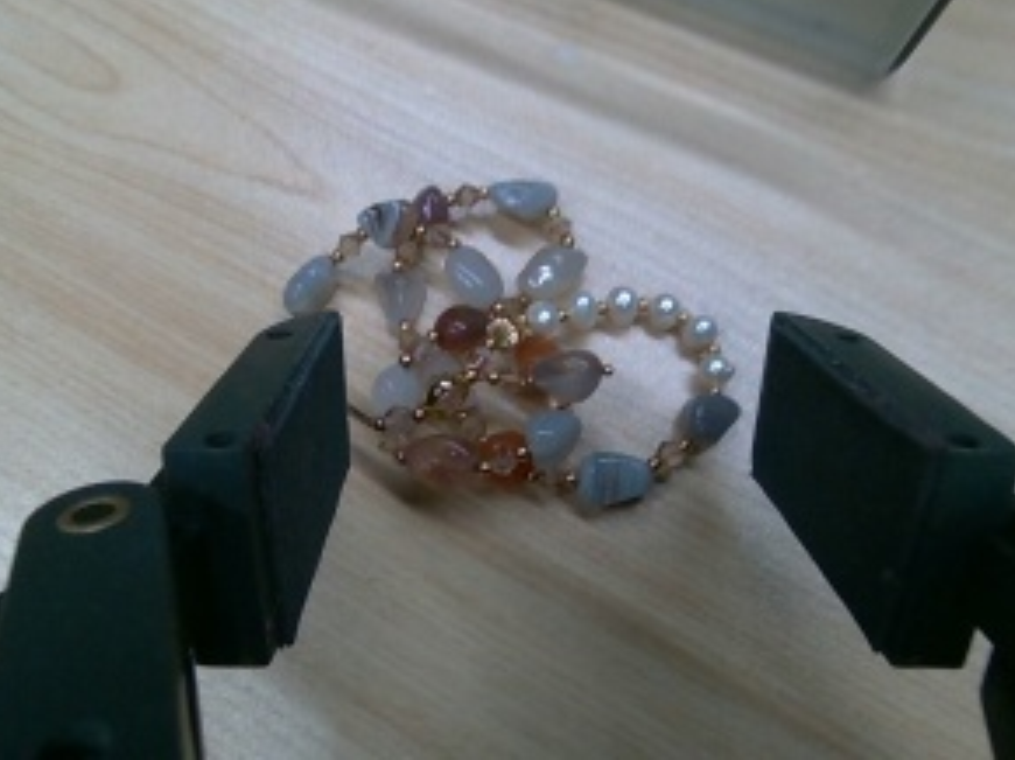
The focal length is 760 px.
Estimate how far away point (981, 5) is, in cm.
14.7
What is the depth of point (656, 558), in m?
0.112
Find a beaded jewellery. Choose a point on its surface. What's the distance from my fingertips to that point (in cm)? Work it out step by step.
Where the fingertips would meet: at (552, 383), depth ≈ 11.2 cm
Beaded jewellery: at (491, 344), depth ≈ 12.0 cm
Ahead = object depth - fingertip depth = 12.0 - 11.2 = 0.8 cm
Right of the fingertips ≈ -0.9 cm
Down from the fingertips ≈ -0.6 cm
Distance = √(ahead² + right² + down²) = √(0.8² + (-0.9)² + (-0.6)²) = 1.3 cm
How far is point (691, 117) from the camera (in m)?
0.139
